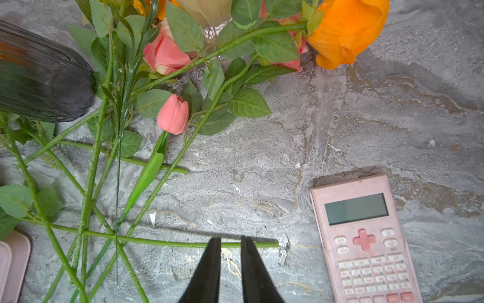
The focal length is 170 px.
**After a 90-degree clockwise rotation of the image, is the pink calculator positioned above or below the pink bud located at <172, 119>?**
below

**After a horizontal mirror of the image, is the orange rose located at <352, 24> found to the left or right of the pink bud?**
left

**When handing tools across in bottom-to-top image order, which of the pink bud or the pink calculator passes over first?**
the pink calculator

**If you slide a sheet of paper up over the printed photo from its bottom edge, which of the pink calculator or the orange rose located at <352, 24> gets hidden first?**
the pink calculator

**If this photo were turned upside down, which would then appear lower in it: the orange rose located at <352, 24> or the pink bud?**
the orange rose

**Which half of the picture would contain the orange rose located at <352, 24>, left or right, after a flip that keeps the top and bottom edges where they are?**
left

